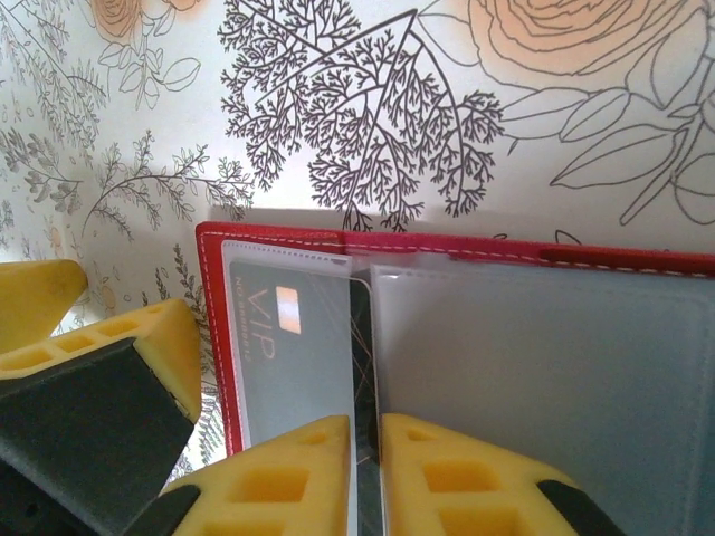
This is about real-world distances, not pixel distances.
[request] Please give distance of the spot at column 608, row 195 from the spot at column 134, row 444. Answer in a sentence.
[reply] The spot at column 608, row 195 and the spot at column 134, row 444 are 12.7 cm apart.
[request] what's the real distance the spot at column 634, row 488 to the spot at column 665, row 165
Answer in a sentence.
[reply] A straight line from the spot at column 634, row 488 to the spot at column 665, row 165 would be 5.5 cm long.
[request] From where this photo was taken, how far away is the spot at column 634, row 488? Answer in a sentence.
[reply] The estimated depth of the spot at column 634, row 488 from the camera is 7.5 cm.
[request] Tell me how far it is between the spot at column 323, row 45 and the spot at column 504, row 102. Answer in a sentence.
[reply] The spot at column 504, row 102 lies at a distance from the spot at column 323, row 45 of about 4.5 cm.
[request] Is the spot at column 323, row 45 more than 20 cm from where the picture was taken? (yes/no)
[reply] no
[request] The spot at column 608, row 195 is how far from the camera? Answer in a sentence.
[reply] The range from the camera to the spot at column 608, row 195 is 7.0 cm.
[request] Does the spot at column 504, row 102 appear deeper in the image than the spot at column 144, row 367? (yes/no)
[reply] no
